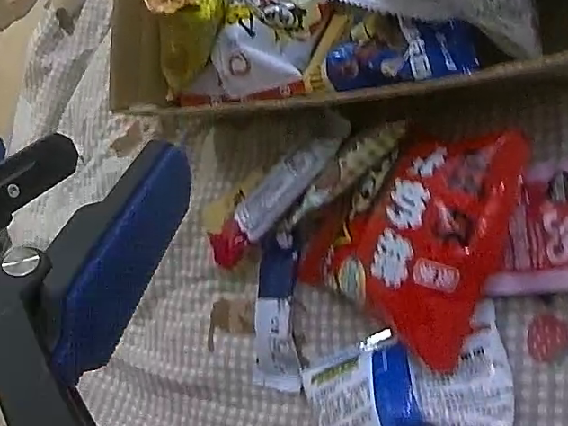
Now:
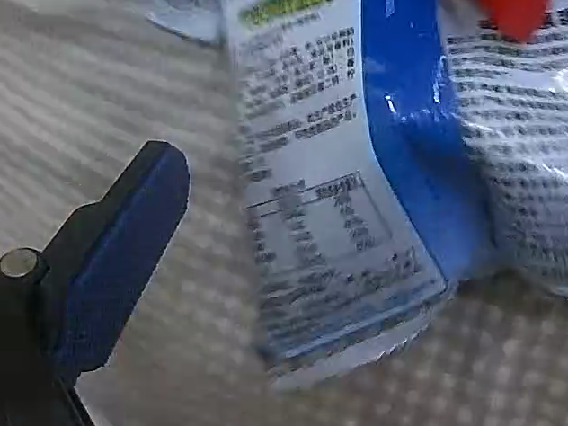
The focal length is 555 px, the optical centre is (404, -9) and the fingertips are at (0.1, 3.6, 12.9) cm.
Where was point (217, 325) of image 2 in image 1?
out of view
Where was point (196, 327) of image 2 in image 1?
out of view
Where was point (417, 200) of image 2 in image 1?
out of view
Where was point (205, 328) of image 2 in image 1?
out of view
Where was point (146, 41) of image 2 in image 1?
[253, 395]
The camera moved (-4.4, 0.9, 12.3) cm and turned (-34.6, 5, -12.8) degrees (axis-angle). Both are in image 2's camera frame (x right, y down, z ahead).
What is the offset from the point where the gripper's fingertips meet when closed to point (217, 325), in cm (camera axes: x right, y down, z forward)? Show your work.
Match in image 1: out of view, so can't triangulate
Depth ~ 13.9 cm
Right of the camera ~ -5.7 cm
Down from the camera ~ 10.1 cm
From the fingertips = (right, down, depth) - fingertips = (-5.7, 10.1, 13.9) - (0.1, 3.6, 12.9) = (-5.8, 6.5, 1.0) cm
Would closing now pinch that exact spot? no
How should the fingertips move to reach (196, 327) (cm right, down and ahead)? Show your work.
Match in image 1: out of view, so can't triangulate
Depth ~ 13.9 cm
Right of the camera ~ -6.4 cm
Down from the camera ~ 10.3 cm
From the fingertips = (right, down, depth) - fingertips = (-6.4, 10.3, 13.9) - (0.1, 3.6, 12.9) = (-6.5, 6.7, 1.0) cm
Would closing now pinch that exact spot? no
